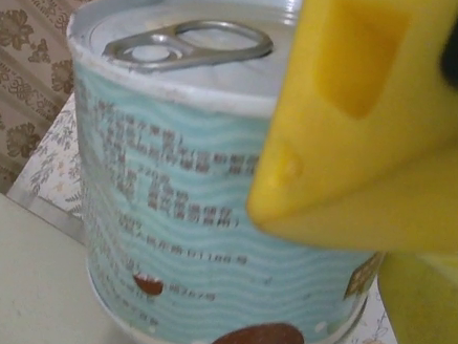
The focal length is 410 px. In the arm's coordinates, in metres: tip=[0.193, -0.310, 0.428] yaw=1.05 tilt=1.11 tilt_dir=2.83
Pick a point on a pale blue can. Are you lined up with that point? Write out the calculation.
Pale blue can: at (203, 180)
Spot straight below the gripper: (183, 266)
Offset right in the image ≈ 0.019 m
Offset up in the image ≈ 0.002 m
Image right, in the arm's axes = (cos(yaw), sin(yaw)) = (cos(1.05), sin(1.05)) = (0.498, 0.867)
Image up, in the arm's axes = (-sin(yaw), cos(yaw)) = (-0.867, 0.498)
Move = offset right · image right + offset up · image up = 0.019 · (0.498, 0.867) + 0.002 · (-0.867, 0.498) = (0.008, 0.017) m
New position = tip + move = (0.193, -0.310) + (0.008, 0.017) = (0.201, -0.293) m
Distance to move = √(0.008² + 0.017²) = 0.019 m
Lined up (within 0.02 m)? 0.019 < 0.02, so yes
